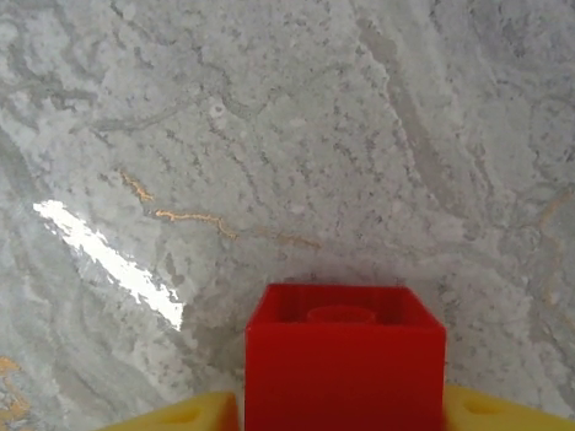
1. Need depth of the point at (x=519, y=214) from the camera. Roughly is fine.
approx. 10 cm
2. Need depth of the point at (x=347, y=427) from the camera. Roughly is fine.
approx. 7 cm
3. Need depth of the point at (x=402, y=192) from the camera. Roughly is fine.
approx. 10 cm
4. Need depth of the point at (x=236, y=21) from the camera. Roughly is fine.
approx. 10 cm
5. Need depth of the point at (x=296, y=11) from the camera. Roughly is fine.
approx. 10 cm
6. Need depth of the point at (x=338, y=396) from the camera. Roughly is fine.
approx. 7 cm
